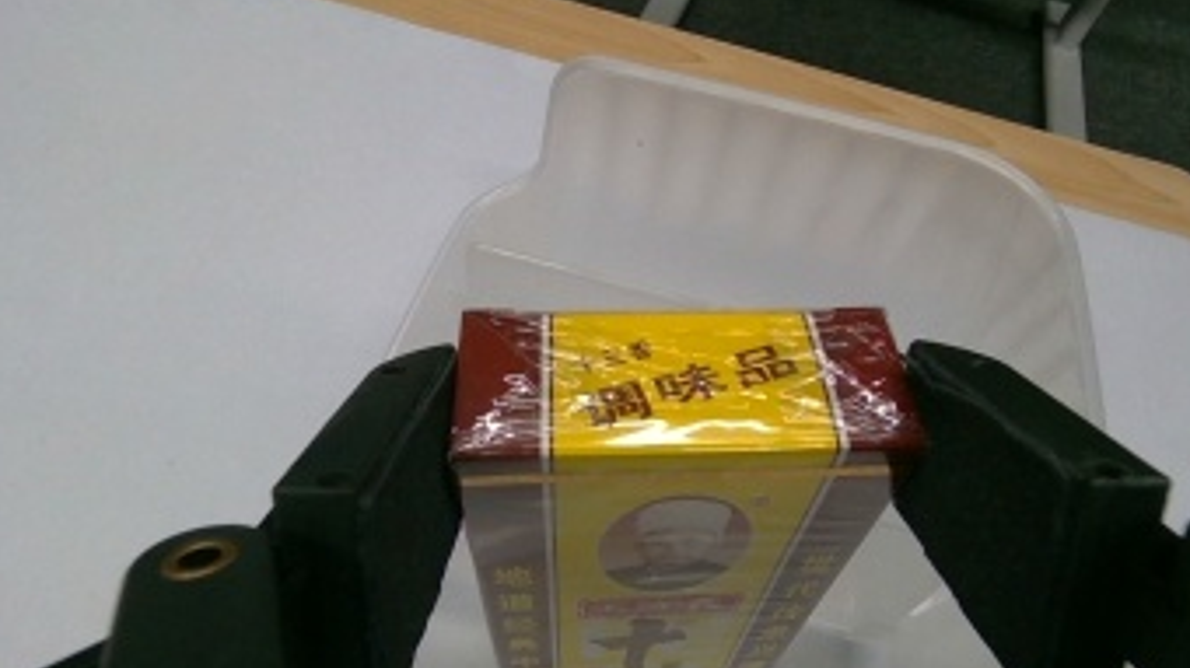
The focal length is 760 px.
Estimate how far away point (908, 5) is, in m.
1.608
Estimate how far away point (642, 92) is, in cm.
18.8
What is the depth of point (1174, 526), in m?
0.238
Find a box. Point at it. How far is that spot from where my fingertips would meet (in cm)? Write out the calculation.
Where the fingertips would meet: pixel (678, 386), depth ≈ 11.2 cm
Box: pixel (684, 442), depth ≈ 8.5 cm
Forward = object depth - fingertip depth = 8.5 - 11.2 = -2.7 cm
Right of the fingertips ≈ -0.1 cm
Down from the fingertips ≈ 0.5 cm
Distance = sqrt(forward^2 + right^2 + down^2) = sqrt((-2.7)^2 + (-0.1)^2 + 0.5^2) = 2.7 cm
